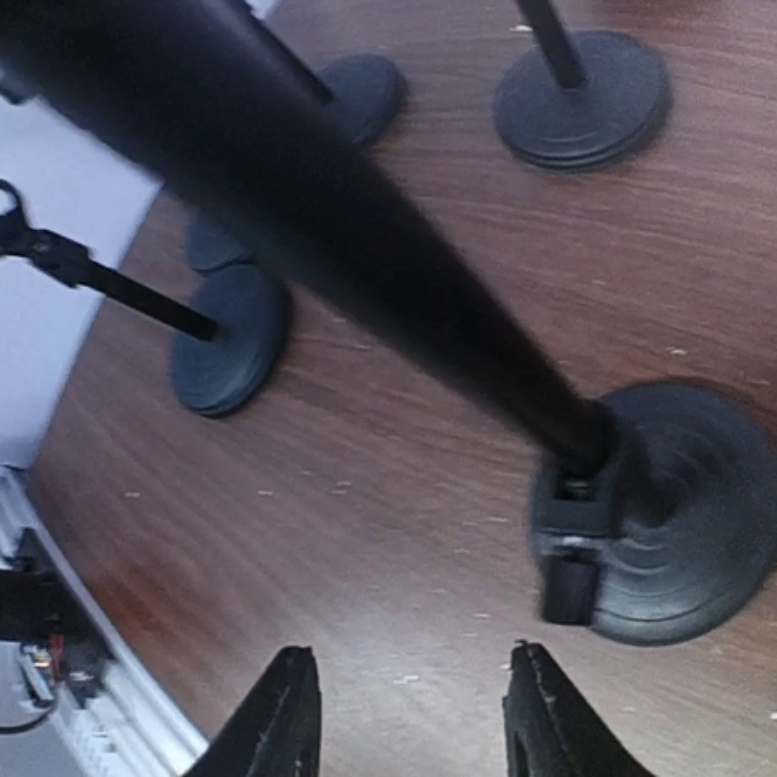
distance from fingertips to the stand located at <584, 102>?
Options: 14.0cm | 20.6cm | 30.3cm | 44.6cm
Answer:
30.3cm
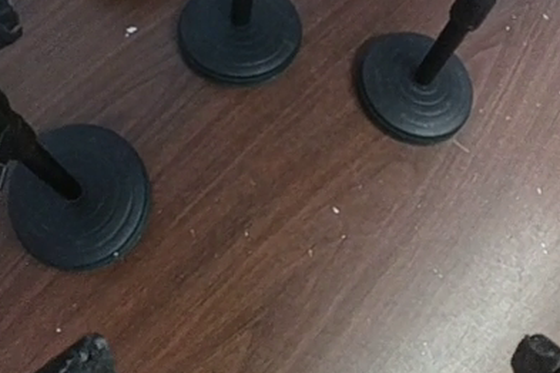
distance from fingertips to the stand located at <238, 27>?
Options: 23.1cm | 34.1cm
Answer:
34.1cm
